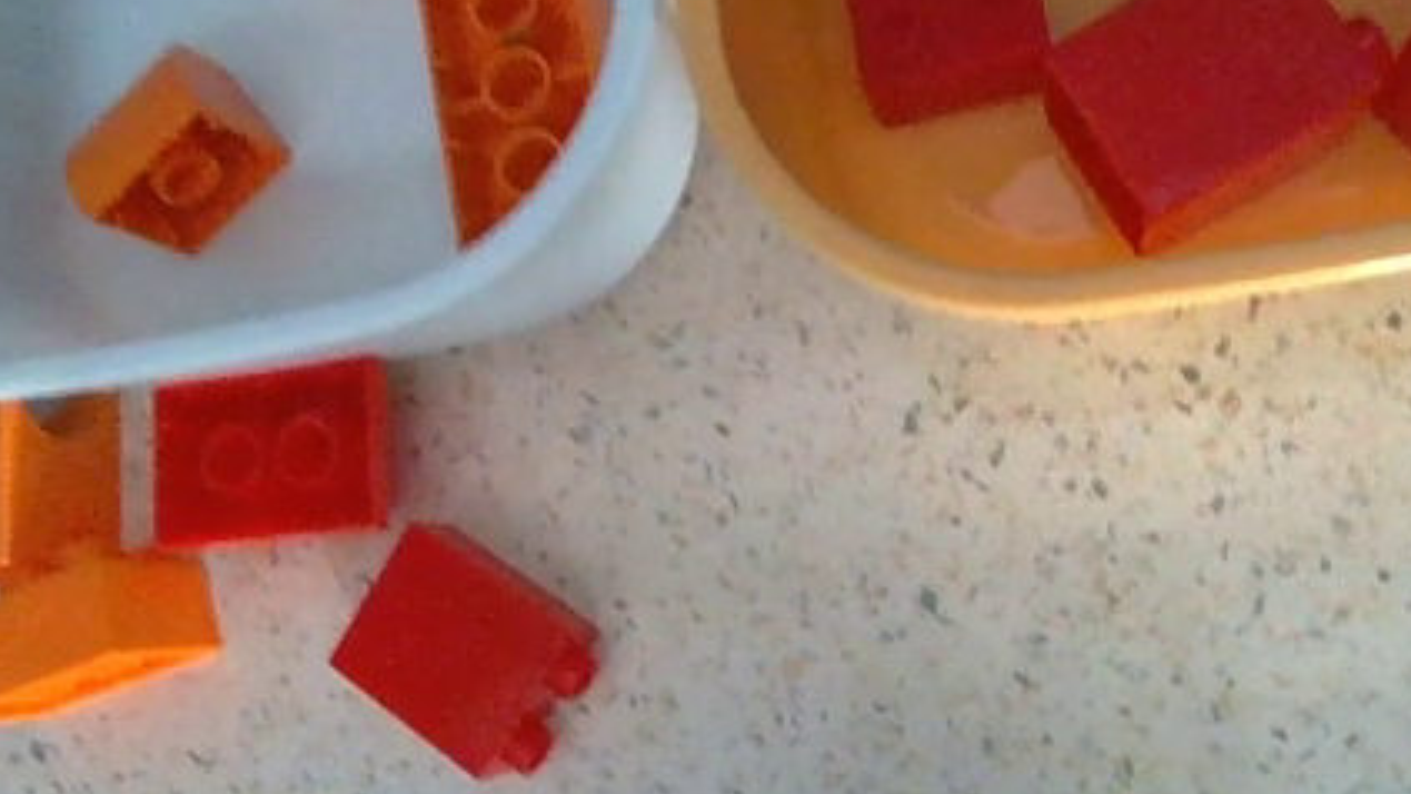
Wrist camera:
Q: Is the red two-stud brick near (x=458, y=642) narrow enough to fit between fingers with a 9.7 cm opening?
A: yes
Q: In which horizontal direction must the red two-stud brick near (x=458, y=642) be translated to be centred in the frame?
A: right
